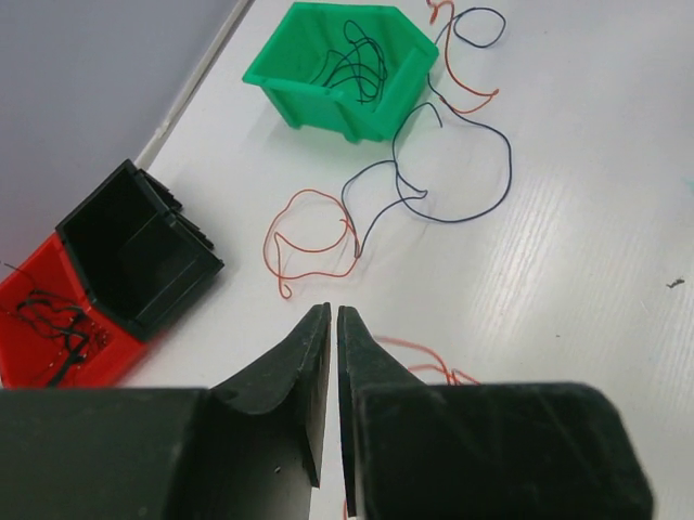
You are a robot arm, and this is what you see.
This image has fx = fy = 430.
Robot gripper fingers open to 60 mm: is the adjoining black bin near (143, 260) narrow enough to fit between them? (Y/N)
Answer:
N
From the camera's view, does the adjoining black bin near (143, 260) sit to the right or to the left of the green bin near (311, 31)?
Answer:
left
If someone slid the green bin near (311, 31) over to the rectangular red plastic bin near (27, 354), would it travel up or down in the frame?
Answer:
down
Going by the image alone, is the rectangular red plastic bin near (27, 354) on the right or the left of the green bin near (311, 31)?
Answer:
left
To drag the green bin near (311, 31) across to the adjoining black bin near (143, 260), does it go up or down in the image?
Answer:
down
